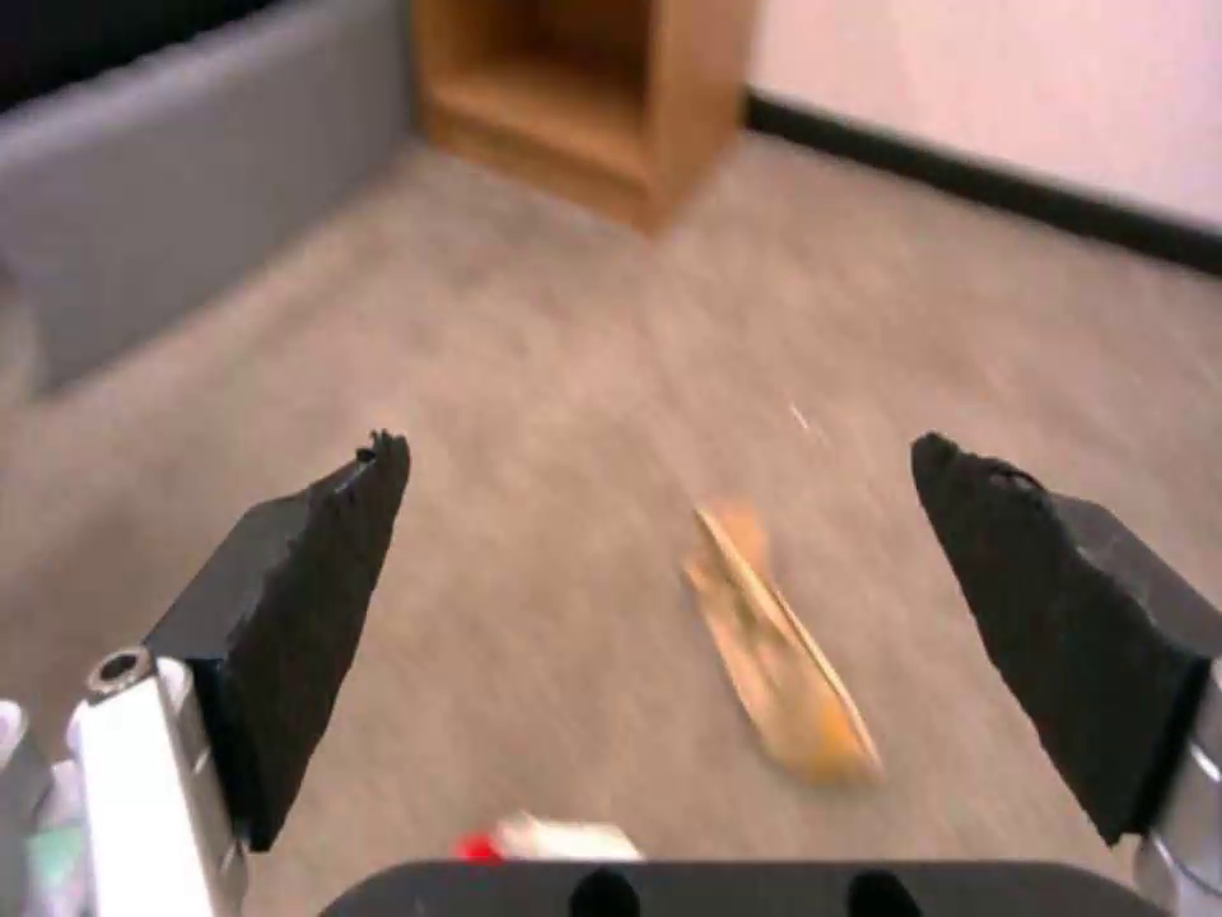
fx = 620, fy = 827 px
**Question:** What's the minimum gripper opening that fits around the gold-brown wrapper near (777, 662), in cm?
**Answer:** about 6.7 cm

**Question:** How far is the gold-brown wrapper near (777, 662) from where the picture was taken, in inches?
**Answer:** about 16.7 in

